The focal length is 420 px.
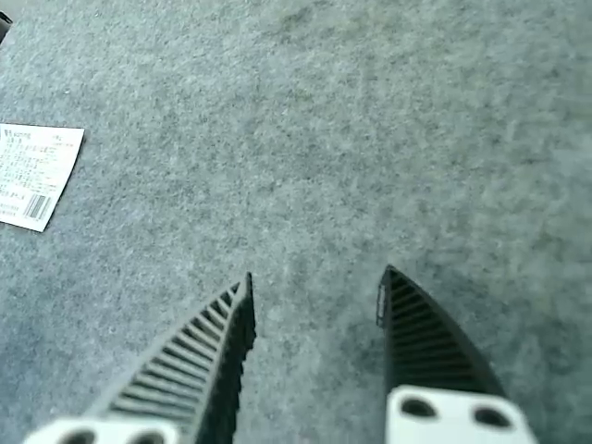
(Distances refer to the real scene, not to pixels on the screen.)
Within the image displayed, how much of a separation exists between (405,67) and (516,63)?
0.041 metres

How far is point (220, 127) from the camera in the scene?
199 mm

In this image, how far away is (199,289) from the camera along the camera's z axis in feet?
0.574

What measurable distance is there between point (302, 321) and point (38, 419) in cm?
13.1

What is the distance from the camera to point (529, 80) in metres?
0.153

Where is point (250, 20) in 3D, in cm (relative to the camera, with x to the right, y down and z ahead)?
(-2.3, -10.5, 21.4)

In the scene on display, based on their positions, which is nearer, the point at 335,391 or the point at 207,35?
the point at 335,391

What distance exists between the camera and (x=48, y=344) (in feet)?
0.647

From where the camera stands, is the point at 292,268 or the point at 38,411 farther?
the point at 38,411

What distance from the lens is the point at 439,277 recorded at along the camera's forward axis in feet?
0.458

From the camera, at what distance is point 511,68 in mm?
157

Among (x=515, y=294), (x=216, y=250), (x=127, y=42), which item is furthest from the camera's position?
(x=127, y=42)

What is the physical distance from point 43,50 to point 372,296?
276 millimetres

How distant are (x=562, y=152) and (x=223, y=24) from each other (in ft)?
0.562

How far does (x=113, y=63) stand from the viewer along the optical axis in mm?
246

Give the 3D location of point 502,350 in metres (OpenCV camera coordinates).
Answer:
(0.062, 0.038, 0.126)

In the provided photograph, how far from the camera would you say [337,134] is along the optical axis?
0.173m

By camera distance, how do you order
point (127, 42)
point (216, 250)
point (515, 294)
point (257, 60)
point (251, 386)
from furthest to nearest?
point (127, 42)
point (257, 60)
point (216, 250)
point (251, 386)
point (515, 294)

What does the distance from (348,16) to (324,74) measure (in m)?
0.032

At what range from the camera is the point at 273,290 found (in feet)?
0.530

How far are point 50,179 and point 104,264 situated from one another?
0.074 metres

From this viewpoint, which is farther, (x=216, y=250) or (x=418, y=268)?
(x=216, y=250)

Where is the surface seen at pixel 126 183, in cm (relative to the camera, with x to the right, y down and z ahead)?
(-8.5, -2.1, 21.1)
